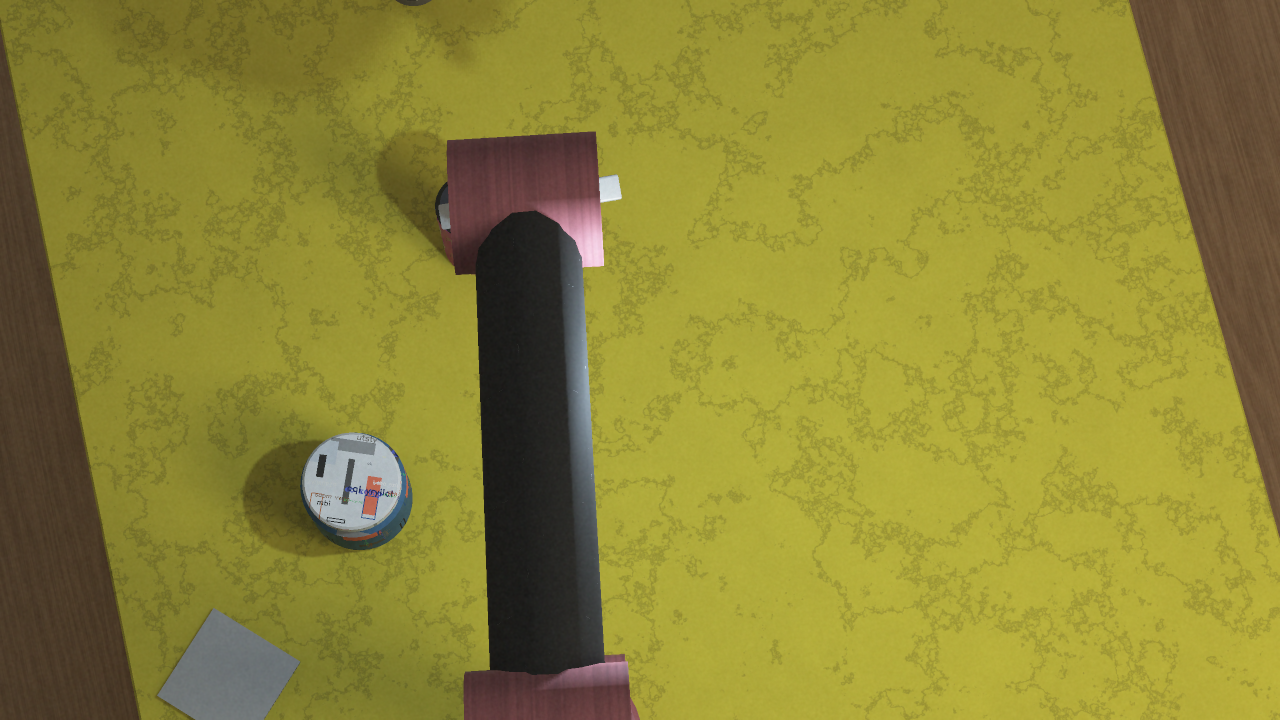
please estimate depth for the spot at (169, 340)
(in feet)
roughly 8.6 feet
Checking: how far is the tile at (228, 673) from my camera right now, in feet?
roughly 8.4 feet
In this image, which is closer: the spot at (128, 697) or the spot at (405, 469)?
the spot at (405, 469)
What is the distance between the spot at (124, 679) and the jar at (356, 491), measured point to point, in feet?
roughly 2.8 feet
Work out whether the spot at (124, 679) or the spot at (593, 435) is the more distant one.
the spot at (124, 679)
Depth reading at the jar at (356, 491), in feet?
roughly 8.2 feet
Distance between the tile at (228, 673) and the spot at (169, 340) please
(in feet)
roughly 0.9 feet
